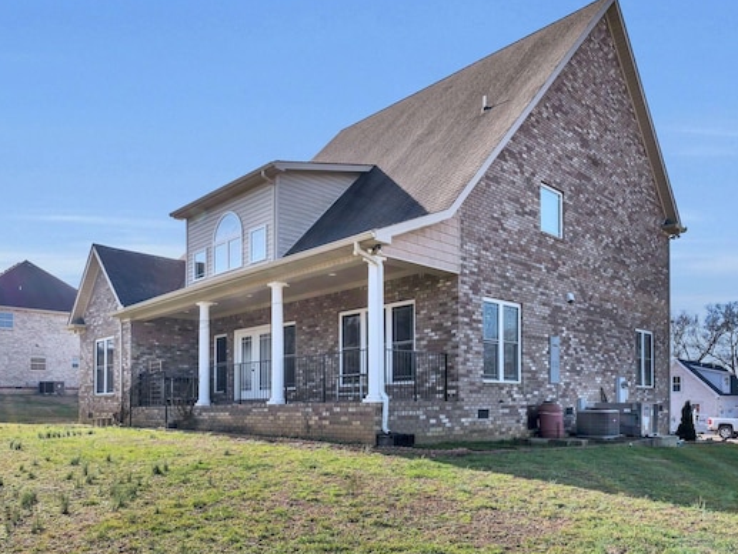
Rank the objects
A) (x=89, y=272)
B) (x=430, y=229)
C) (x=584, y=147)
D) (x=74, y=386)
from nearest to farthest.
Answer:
(x=430, y=229) < (x=584, y=147) < (x=89, y=272) < (x=74, y=386)

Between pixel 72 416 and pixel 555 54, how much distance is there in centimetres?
2374

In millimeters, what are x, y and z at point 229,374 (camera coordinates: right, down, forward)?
(-3863, 2699, 21114)

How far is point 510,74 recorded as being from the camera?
59.5ft

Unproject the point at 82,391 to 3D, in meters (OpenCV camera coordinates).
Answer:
(-9.44, 3.78, 24.97)

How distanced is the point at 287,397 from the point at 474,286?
6499 millimetres

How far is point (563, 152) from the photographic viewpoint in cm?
1747

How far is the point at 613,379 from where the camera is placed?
18721 mm

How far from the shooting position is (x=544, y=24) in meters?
19.6

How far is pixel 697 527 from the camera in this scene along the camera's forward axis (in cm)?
757

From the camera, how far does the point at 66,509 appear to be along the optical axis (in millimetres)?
8028

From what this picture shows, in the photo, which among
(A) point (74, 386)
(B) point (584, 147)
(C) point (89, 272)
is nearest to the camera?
(B) point (584, 147)

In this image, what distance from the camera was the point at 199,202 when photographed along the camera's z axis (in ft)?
63.6

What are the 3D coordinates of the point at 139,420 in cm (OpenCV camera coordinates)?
(-617, 385, 2044)

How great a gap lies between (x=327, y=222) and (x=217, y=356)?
6.62 metres

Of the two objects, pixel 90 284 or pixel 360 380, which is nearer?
pixel 360 380

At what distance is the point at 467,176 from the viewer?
14522 millimetres

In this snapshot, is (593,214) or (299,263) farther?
(593,214)

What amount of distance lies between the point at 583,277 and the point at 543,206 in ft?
7.03

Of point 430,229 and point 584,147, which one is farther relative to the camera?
point 584,147

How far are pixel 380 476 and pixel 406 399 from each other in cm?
591

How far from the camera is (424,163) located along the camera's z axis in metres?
16.7

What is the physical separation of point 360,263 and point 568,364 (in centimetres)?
601
